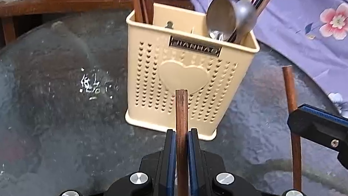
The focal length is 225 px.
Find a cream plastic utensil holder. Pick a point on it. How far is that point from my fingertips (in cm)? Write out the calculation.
Where the fingertips would meet: pixel (182, 136), depth ≈ 13.1 cm
Cream plastic utensil holder: pixel (189, 73), depth ≈ 24.9 cm
Ahead = object depth − fingertip depth = 24.9 − 13.1 = 11.8 cm
Right of the fingertips ≈ 0.7 cm
Down from the fingertips ≈ -4.0 cm
Straight-line distance = √(ahead² + right² + down²) = √(11.8² + 0.7² + (-4.0)²) = 12.5 cm
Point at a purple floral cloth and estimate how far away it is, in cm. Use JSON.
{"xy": [330, 36], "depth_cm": 72.5}
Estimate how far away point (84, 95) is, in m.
0.338
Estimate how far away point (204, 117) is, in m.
0.294
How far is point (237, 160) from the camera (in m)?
0.298
